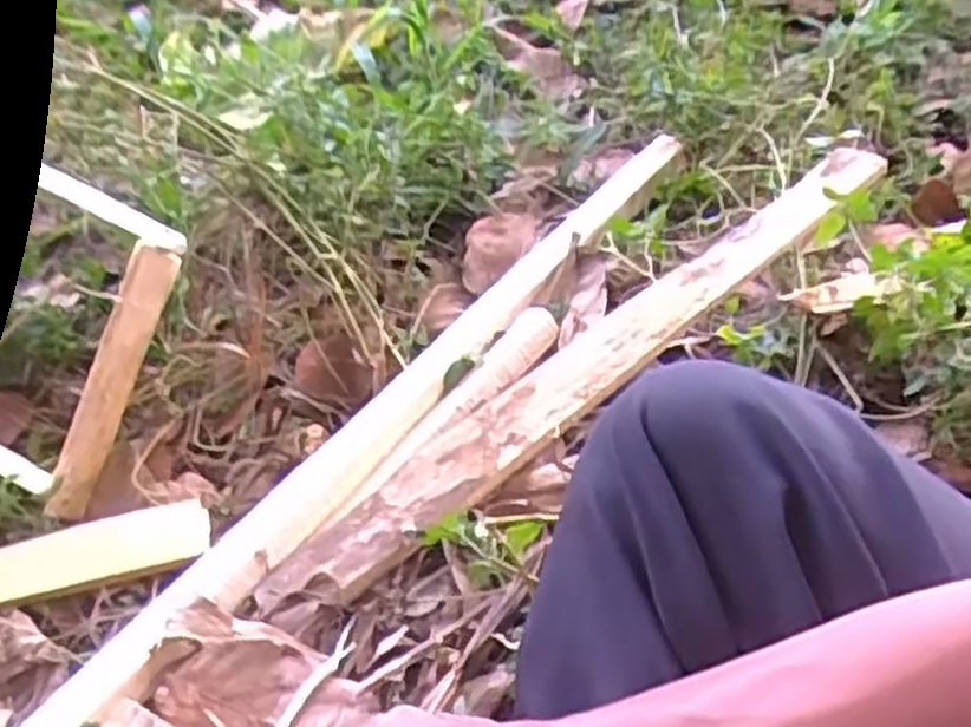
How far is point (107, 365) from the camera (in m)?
0.723
